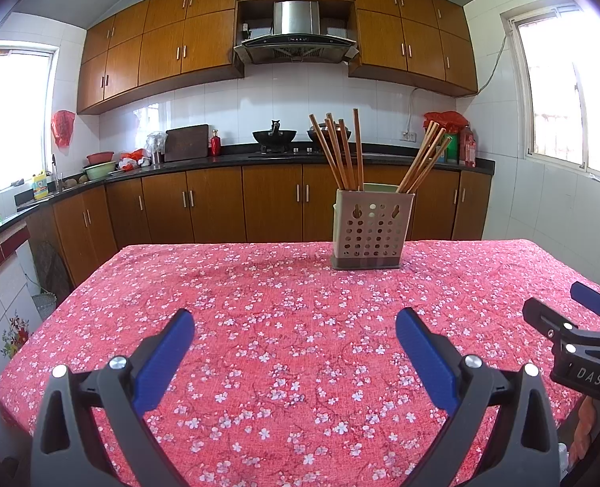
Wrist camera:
<question>Which of the spot at pixel (195, 380) or the spot at pixel (389, 292) is the shorter distance from the camera?</question>
<answer>The spot at pixel (195, 380).</answer>
<question>I want to know how far the spot at pixel (195, 380) is from the spot at pixel (186, 118). A rough figure will do.</question>
<answer>Roughly 2.2 metres.</answer>
<question>distance camera the spot at pixel (188, 287)
A rough figure will do.</question>
<answer>Roughly 0.4 metres.</answer>
<question>Please tell me the depth of the spot at pixel (500, 214) as seen from the camera. A rough figure will do.</question>
<answer>Roughly 1.4 metres.</answer>
<question>How much distance separates the camera from the spot at pixel (186, 118)? A rough figure will do.</question>
<answer>Roughly 1.8 metres.</answer>
<question>Check whether the distance from the camera to the spot at pixel (323, 217) is below 1 metre. Write 1 for yes and 0 for no.</question>
<answer>0</answer>
<question>Estimate the distance between the camera and the spot at pixel (484, 148). A rough figure will do.</question>
<answer>Roughly 1.5 metres.</answer>
